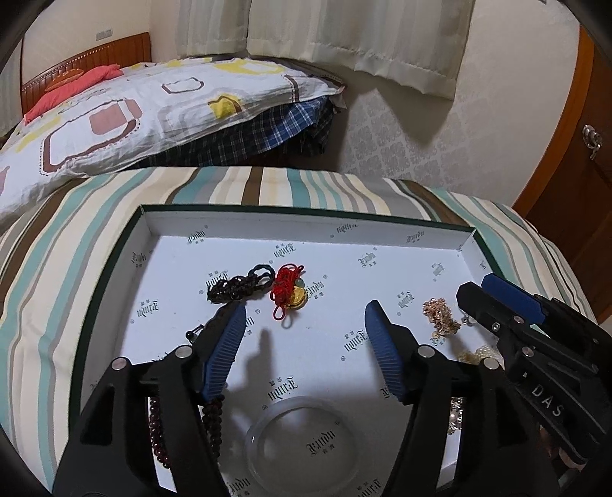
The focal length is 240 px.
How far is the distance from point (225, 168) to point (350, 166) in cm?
70.2

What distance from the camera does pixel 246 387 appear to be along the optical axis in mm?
119

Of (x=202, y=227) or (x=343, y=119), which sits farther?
(x=343, y=119)

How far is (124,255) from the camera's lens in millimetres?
139

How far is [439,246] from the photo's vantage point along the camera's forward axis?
8.74 inches

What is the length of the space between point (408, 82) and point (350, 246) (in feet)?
1.959

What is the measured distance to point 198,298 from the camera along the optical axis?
0.153 metres

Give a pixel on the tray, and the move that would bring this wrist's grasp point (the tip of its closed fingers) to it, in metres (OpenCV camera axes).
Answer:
[464, 244], offset (0.180, -0.036, 0.092)

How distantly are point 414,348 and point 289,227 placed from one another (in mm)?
137

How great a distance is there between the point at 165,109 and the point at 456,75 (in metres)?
0.791

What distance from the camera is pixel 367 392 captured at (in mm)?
126

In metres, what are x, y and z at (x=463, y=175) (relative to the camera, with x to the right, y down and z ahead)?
(0.520, -0.235, 0.623)

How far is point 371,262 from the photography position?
0.653 feet

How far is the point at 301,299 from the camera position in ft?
0.533

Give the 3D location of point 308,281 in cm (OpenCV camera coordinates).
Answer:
(0.2, 2.7, 17.7)

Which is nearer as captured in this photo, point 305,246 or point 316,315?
point 316,315

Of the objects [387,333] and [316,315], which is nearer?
[387,333]

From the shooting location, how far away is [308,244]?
0.201 metres
